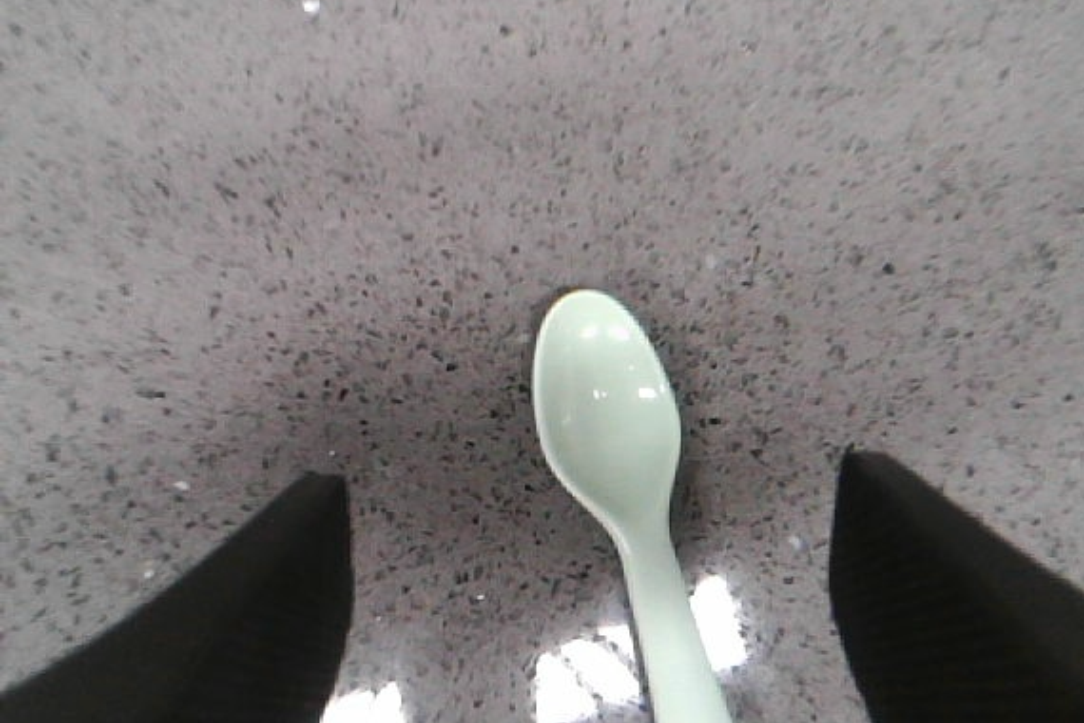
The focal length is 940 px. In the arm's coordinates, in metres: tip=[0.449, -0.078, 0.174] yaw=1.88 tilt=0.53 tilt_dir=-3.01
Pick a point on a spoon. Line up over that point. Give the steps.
Spoon: at (601, 394)
Spot straight below the gripper: (528, 477)
Gap right in the image: about 0.016 m
Gap up in the image: about 0.020 m
Image right, in the arm's axes = (cos(yaw), sin(yaw)) = (cos(1.88), sin(1.88)) = (-0.304, 0.953)
Image up, in the arm's axes = (-sin(yaw), cos(yaw)) = (-0.953, -0.304)
Move = gap right * image right + gap up * image up = 0.016 * (-0.304, 0.953) + 0.020 * (-0.953, -0.304) = (-0.024, 0.009) m
Target = tip + move = (0.449, -0.078) + (-0.024, 0.009) = (0.425, -0.069) m
Length of the move = sqrt((-0.024)^2 + 0.009^2) = 0.026 m
Lined up before moving (within 0.02 m)? 0.026 >= 0.02, so no
